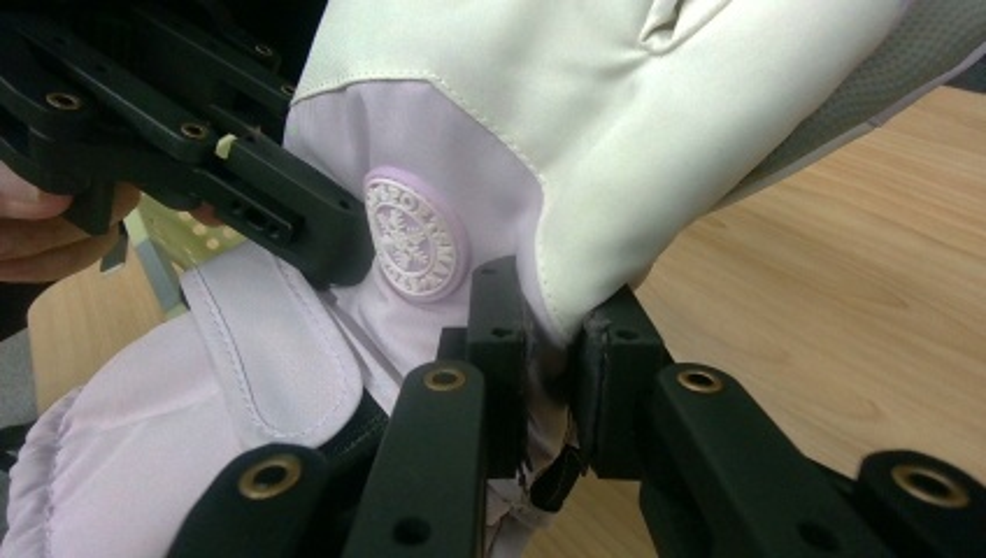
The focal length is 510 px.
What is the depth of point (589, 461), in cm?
8.6
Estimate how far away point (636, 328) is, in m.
0.08
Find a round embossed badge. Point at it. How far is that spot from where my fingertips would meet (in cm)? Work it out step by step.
Where the fingertips would meet: at (532, 308), depth ≈ 11.2 cm
Round embossed badge: at (419, 238), depth ≈ 10.3 cm
Ahead = object depth - fingertip depth = 10.3 - 11.2 = -0.9 cm
Right of the fingertips ≈ -2.4 cm
Down from the fingertips ≈ -1.5 cm
Total distance = √(ahead² + right² + down²) = √((-0.9)² + (-2.4)² + (-1.5)²) = 3.0 cm
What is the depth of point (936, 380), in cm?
22.6
